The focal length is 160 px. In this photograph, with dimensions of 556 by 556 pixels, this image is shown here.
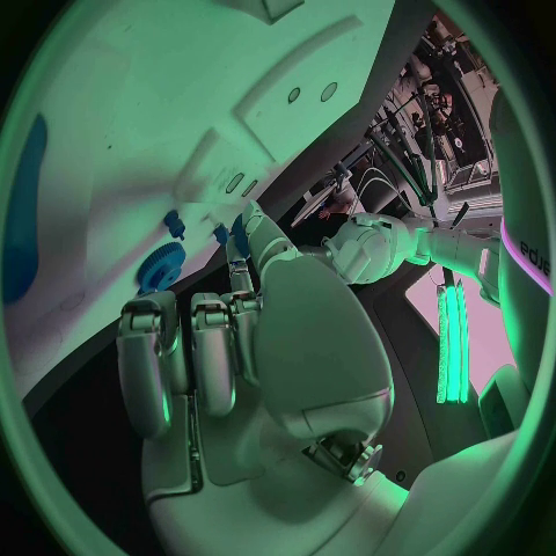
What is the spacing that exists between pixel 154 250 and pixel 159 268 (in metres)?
0.02

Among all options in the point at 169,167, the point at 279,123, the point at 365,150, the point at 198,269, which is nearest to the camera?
the point at 169,167

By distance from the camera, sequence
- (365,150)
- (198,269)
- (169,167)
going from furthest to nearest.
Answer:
1. (365,150)
2. (198,269)
3. (169,167)

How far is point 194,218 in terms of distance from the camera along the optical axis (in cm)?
14.7

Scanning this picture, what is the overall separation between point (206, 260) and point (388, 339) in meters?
2.17

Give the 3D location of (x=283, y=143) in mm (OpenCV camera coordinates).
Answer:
(10, -113, 140)

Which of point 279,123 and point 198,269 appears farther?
point 198,269

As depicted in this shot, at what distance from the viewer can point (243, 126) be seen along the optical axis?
0.10 metres

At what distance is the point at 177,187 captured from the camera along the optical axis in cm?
9.4

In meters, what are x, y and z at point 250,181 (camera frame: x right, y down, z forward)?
(-0.026, -0.088, 0.163)

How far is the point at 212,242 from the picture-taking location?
9.66 inches

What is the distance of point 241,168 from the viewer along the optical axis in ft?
0.43

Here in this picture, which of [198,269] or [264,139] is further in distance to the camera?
[198,269]

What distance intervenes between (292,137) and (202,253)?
195 mm

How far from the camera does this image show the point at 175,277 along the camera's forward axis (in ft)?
0.55

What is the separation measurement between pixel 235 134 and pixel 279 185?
0.653 ft

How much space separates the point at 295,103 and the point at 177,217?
126 millimetres

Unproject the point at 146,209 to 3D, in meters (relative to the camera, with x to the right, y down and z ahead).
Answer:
(-0.089, -0.039, 0.084)

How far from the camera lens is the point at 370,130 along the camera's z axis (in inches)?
16.25

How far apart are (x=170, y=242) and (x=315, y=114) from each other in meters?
0.19

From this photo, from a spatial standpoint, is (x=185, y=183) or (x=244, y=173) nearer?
(x=185, y=183)

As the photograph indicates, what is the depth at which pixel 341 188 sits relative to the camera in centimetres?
132.7

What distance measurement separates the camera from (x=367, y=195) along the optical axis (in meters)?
1.21
